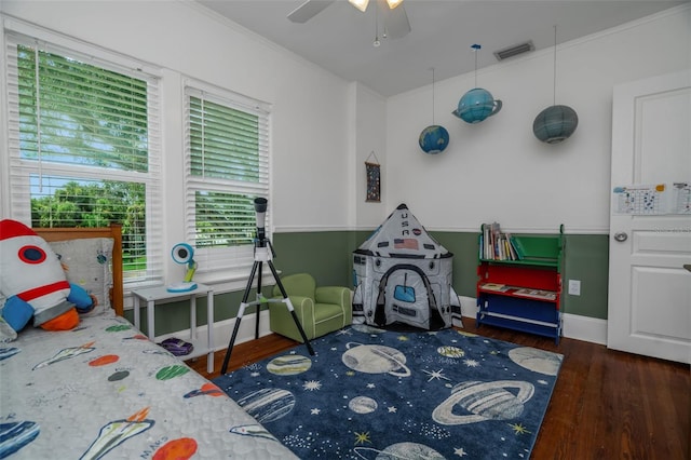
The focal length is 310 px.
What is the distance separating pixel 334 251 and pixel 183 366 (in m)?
2.64

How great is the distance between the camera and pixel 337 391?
1954mm

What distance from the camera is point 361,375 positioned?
85.0 inches

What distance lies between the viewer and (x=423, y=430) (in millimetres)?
1618

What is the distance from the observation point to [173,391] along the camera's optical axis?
93cm

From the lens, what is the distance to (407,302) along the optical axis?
3.10 meters

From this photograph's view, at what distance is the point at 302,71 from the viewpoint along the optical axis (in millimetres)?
3248

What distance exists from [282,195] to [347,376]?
70.0 inches

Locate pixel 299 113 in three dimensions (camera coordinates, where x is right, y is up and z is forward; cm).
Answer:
(-48, 122, 323)

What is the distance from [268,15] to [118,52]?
3.79 feet

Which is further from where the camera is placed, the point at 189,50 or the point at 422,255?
the point at 422,255

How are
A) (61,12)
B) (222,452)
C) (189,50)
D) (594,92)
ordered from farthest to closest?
(594,92), (189,50), (61,12), (222,452)

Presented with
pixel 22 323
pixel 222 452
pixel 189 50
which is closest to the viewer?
pixel 222 452

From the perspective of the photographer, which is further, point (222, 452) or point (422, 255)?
point (422, 255)

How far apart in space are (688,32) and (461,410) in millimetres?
3363

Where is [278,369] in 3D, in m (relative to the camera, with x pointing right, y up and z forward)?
(-0.49, -1.01, 2.23)

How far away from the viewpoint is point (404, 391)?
6.45 ft

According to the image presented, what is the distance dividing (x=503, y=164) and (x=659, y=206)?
4.26 feet

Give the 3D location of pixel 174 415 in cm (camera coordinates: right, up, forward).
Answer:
(-45, -49, 82)

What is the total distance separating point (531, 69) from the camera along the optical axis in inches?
123

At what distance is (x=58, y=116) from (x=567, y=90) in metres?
4.08

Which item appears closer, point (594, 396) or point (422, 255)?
point (594, 396)

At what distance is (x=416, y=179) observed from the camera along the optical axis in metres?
4.00
